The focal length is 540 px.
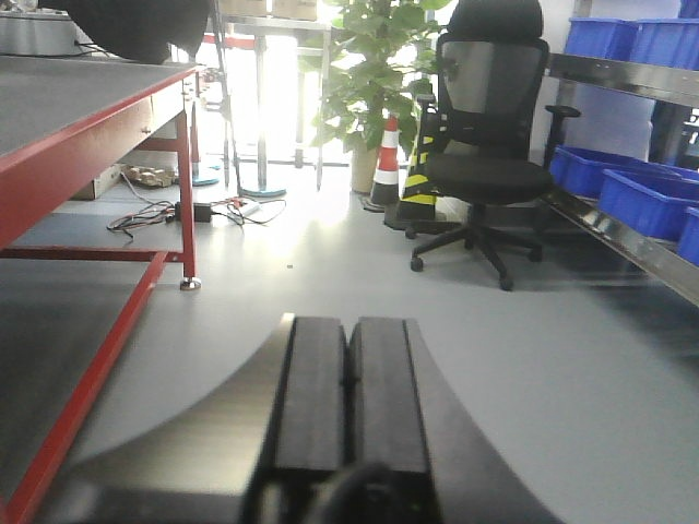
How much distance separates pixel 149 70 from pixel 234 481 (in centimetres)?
192.9

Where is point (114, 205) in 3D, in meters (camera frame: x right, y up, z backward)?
(-1.159, 0.153, -2.778)

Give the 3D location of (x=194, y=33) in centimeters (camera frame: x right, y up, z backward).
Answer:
(-54.7, 76.6, -204.8)

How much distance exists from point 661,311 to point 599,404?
0.748 m

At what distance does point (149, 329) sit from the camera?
1722 mm

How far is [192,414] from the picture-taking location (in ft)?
0.275

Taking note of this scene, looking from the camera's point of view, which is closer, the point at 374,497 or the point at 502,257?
the point at 374,497

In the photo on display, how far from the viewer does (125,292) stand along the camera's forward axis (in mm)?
1934

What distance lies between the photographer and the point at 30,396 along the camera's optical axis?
139.4cm

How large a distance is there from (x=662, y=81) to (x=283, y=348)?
196.6 cm

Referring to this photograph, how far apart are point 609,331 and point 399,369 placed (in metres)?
2.035

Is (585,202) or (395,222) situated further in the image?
(395,222)

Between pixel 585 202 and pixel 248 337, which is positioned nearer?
pixel 248 337

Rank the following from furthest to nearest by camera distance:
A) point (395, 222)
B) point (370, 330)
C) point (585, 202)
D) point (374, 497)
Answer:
point (395, 222) > point (585, 202) > point (370, 330) > point (374, 497)

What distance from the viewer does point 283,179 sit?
3.418m

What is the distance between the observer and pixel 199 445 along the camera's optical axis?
0.074 m

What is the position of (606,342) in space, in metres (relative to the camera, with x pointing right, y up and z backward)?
(0.891, -0.358, -1.813)

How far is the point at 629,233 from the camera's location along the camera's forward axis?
1.873 metres

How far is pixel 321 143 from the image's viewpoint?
310.6cm

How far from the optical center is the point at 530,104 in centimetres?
236.1

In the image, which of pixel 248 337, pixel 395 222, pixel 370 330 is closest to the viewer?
pixel 370 330

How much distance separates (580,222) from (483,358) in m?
0.823

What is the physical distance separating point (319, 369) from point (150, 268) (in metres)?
1.849
